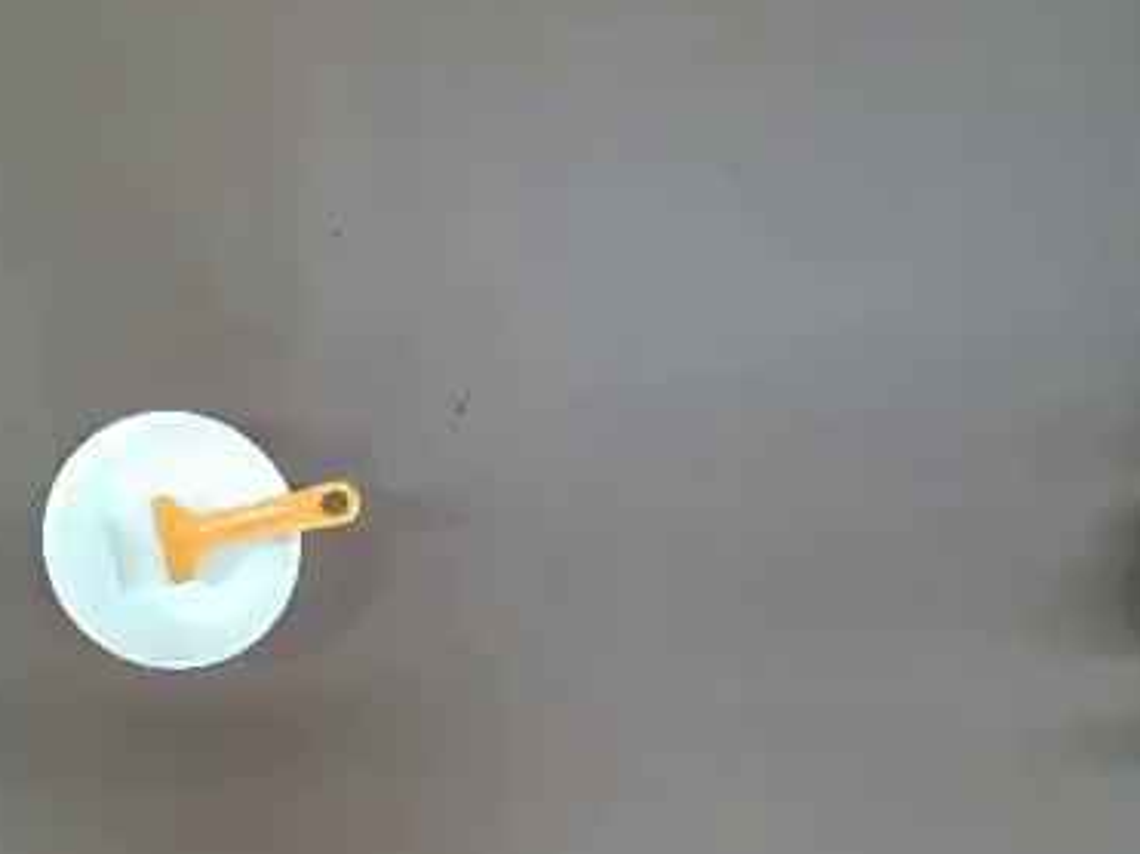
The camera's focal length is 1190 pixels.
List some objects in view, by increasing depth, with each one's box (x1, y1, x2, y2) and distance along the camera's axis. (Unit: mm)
- white plate: [43, 412, 301, 670]; 571 mm
- orange brush: [154, 479, 360, 584]; 575 mm

